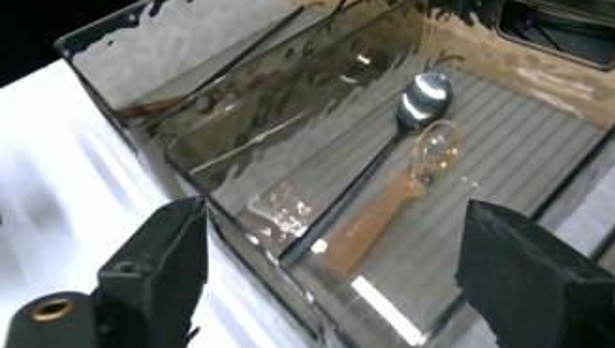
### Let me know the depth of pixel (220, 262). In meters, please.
0.249 m

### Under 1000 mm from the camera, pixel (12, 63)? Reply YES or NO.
YES

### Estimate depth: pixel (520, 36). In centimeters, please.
30.5 cm

